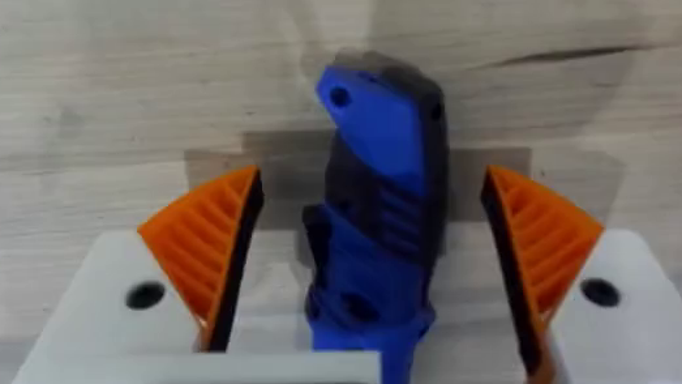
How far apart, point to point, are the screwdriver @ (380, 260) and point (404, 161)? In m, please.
0.041 m
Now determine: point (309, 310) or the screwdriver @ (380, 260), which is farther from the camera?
point (309, 310)
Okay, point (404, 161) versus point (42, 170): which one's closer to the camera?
point (404, 161)
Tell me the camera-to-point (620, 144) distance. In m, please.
0.193 m
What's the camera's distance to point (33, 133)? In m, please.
0.196 m
